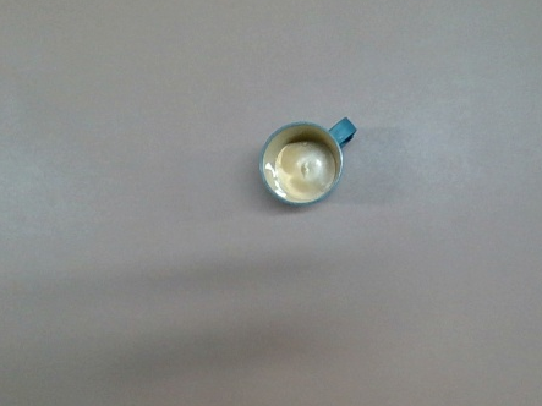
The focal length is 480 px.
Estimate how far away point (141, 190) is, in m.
0.578
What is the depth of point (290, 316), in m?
0.594
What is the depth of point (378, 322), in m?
0.591
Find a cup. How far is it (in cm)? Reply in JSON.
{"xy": [301, 166], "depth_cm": 56.5}
